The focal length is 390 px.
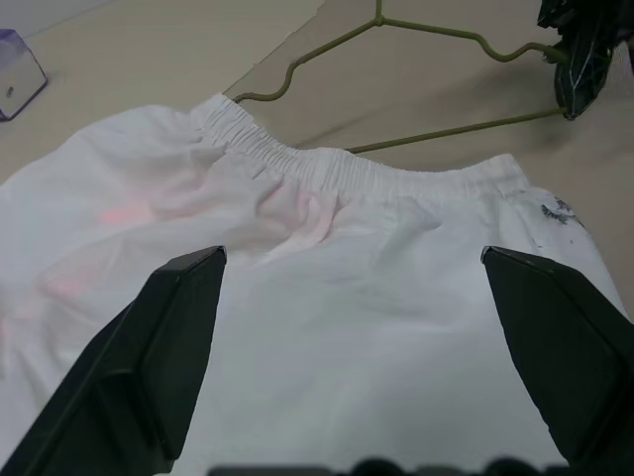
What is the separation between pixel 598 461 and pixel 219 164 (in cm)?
26.6

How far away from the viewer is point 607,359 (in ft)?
0.200

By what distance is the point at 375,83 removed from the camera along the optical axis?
386 mm

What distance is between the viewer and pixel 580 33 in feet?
0.888

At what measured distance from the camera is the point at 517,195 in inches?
9.20

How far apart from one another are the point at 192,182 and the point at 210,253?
19.3 centimetres

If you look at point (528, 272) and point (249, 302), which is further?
point (249, 302)

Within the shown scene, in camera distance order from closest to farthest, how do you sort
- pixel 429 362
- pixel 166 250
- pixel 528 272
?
pixel 528 272 < pixel 429 362 < pixel 166 250

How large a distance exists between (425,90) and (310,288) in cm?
25.8

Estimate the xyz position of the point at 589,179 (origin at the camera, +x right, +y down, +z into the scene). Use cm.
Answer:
(19.1, -4.3, 26.7)

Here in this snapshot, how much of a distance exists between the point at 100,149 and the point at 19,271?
10.4 cm

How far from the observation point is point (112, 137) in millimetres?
291

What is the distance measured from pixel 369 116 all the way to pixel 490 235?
169 millimetres

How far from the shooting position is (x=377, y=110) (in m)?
0.349

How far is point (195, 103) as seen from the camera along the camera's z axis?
38.2cm

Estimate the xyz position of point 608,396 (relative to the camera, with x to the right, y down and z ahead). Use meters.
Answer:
(0.047, 0.025, 0.061)

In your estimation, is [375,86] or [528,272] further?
[375,86]

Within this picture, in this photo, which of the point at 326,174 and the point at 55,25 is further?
the point at 55,25

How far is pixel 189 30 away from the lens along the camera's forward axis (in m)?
0.529

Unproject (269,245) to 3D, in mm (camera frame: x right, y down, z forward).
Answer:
(-27, 3, 227)

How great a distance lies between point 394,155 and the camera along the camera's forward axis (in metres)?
0.301

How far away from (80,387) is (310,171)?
0.723ft

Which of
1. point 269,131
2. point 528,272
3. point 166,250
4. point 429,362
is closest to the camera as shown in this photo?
point 528,272
